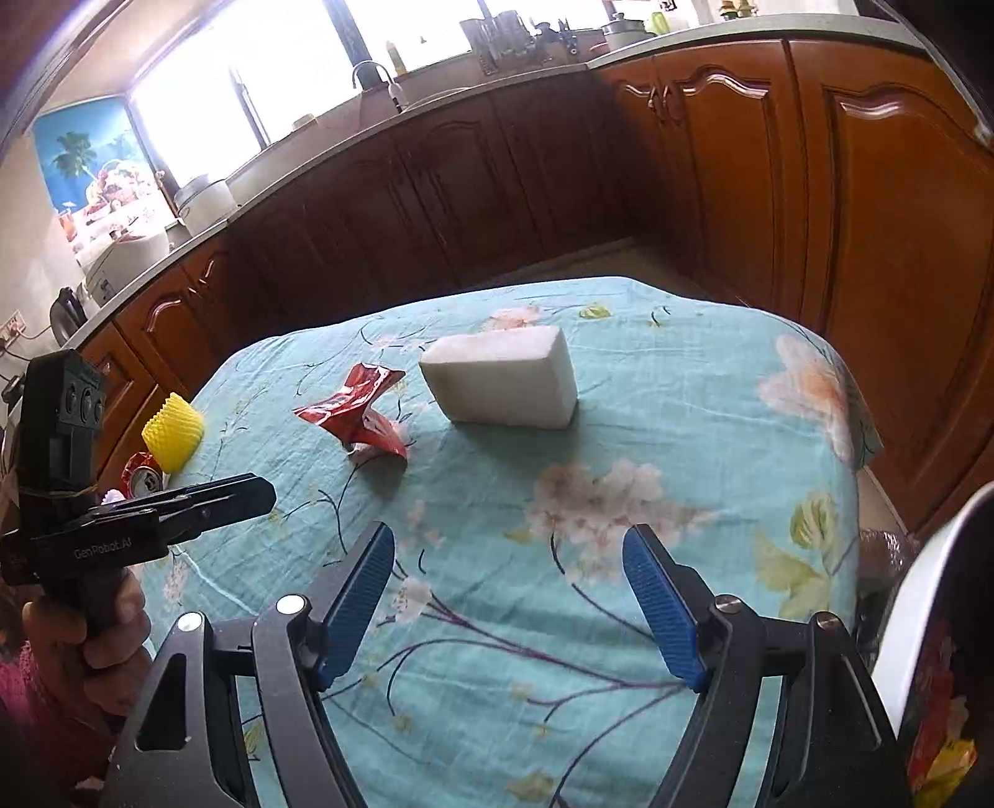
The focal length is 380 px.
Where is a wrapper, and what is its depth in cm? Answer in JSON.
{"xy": [360, 410], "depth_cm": 20.1}
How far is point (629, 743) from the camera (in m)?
0.09
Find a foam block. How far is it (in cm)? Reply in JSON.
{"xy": [507, 386], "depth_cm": 18.8}
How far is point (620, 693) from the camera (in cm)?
10.3
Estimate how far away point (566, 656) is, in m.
0.12
